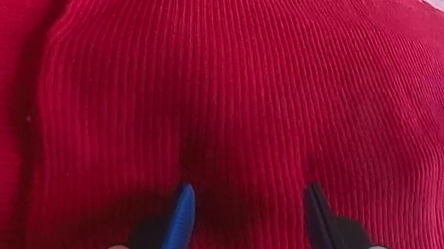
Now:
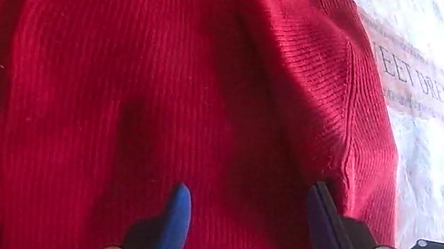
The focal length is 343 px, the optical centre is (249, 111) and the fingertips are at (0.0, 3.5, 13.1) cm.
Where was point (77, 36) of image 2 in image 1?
[111, 67]
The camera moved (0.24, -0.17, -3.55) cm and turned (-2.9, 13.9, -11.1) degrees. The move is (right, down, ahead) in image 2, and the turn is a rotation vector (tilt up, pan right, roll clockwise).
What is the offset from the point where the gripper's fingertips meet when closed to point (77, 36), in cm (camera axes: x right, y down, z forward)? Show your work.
Same point in image 1: (111, 67)
Lens distortion: too large to triangulate
Depth by eye ≈ 15.7 cm
Right of the camera ≈ -8.8 cm
Down from the camera ≈ -3.9 cm
Offset = (right, down, depth) - fingertips = (-8.8, -3.9, 15.7) - (0.0, 3.5, 13.1) = (-8.8, -7.4, 2.6) cm
Between the fingers? no
